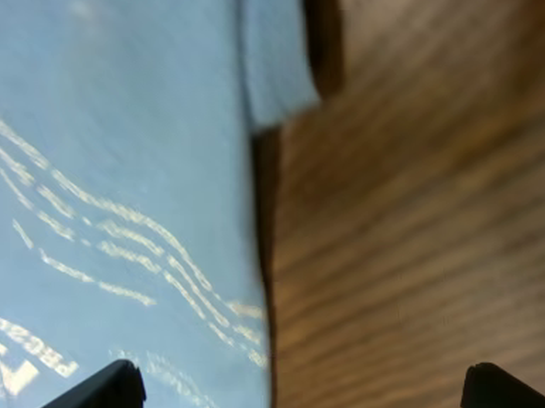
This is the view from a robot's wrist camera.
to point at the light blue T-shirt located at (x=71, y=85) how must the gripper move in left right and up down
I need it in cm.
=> left: 7.4 / up: 4.9
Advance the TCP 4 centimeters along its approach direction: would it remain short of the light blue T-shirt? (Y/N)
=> Y
